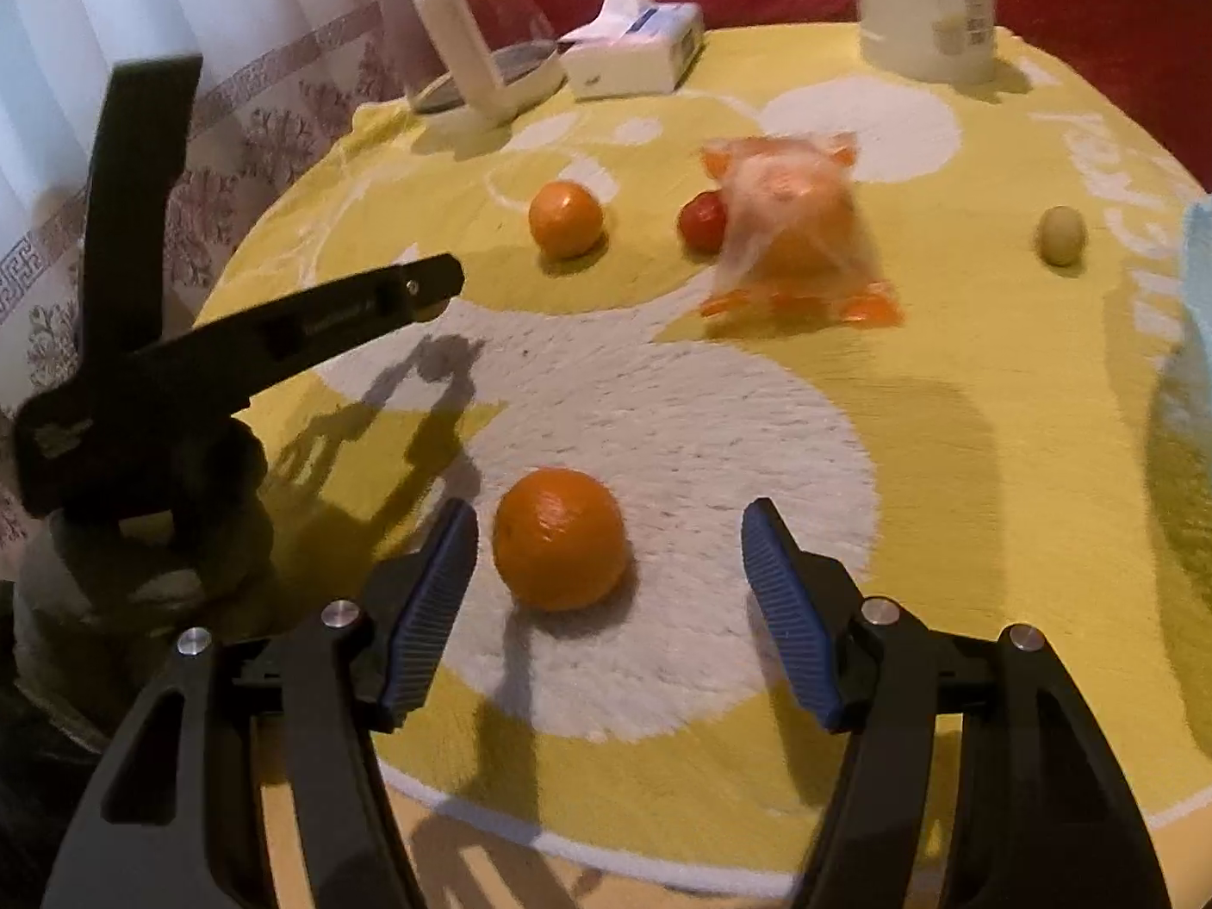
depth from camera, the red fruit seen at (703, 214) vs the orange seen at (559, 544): farther
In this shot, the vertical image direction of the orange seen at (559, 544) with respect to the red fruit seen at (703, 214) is down.
